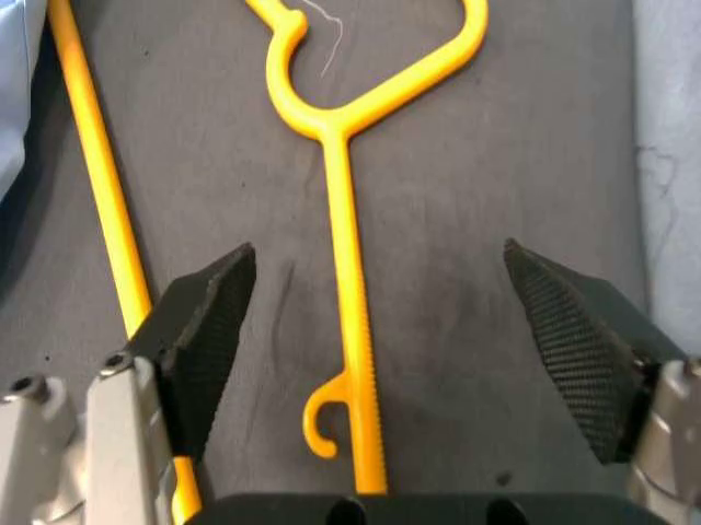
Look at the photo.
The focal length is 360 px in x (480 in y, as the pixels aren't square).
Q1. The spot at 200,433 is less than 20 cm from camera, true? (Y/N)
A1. Y.

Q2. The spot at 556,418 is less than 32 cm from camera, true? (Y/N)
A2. Y.

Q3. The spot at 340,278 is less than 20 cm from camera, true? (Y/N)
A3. Y.

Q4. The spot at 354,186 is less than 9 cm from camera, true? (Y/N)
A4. N.

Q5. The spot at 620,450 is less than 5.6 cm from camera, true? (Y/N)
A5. N.

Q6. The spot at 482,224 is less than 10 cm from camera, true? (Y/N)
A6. N.

